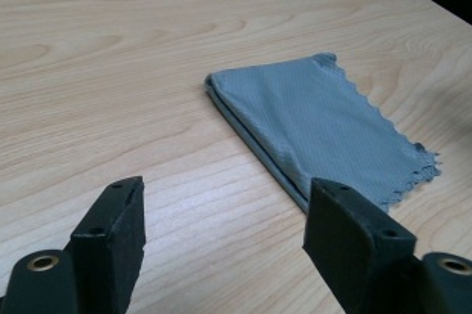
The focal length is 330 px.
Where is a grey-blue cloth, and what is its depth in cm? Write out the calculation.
Pixel: (316, 134)
Opposite edges: (269, 64), (388, 205)
Size in the image = √((388 − 269)² + (205 − 64)²) = 185 px
True size ≈ 12.2 cm
Depth = focal length × true size / size in the image = 330 × 12.2 / 185 = 21.8 cm
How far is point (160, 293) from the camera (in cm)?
13.5
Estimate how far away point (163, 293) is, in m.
0.14
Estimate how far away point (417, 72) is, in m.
0.31
